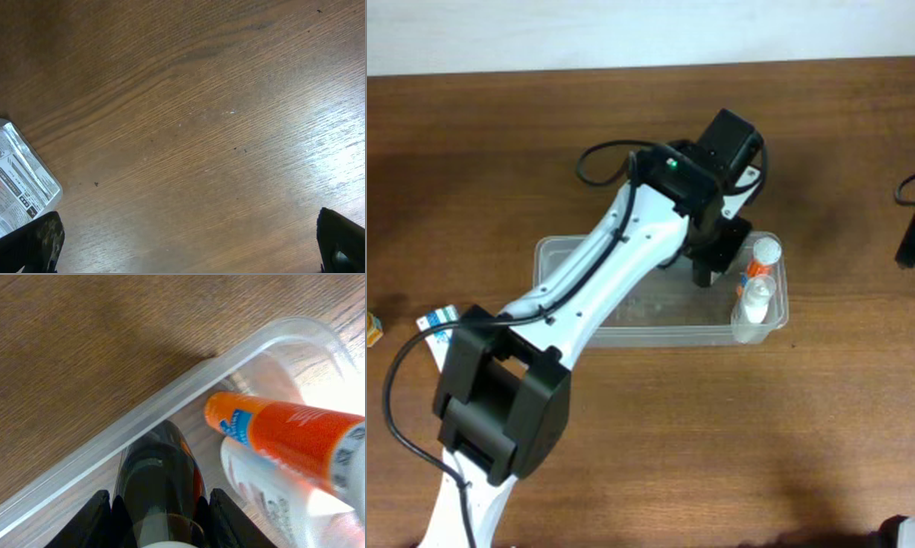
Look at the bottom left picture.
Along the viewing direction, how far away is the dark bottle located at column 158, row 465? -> Roughly 97 millimetres.
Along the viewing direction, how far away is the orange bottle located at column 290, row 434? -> Roughly 102 millimetres.
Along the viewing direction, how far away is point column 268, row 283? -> Roughly 201 millimetres.
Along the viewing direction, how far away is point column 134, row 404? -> Roughly 198 millimetres.
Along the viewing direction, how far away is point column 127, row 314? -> Roughly 188 millimetres.
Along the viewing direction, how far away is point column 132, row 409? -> Roughly 199 millimetres.
